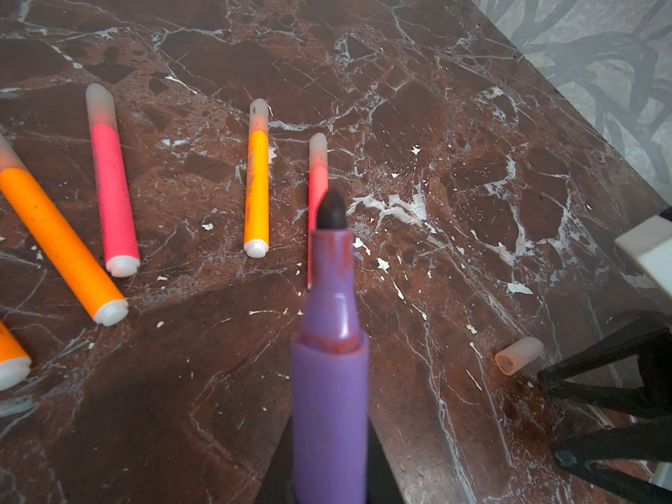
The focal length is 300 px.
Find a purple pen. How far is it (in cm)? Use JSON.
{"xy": [330, 387], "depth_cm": 5.2}
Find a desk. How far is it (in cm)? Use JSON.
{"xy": [458, 136], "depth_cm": 34.2}
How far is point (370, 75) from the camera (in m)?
0.342
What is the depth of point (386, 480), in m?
0.067
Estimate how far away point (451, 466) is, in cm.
17.6
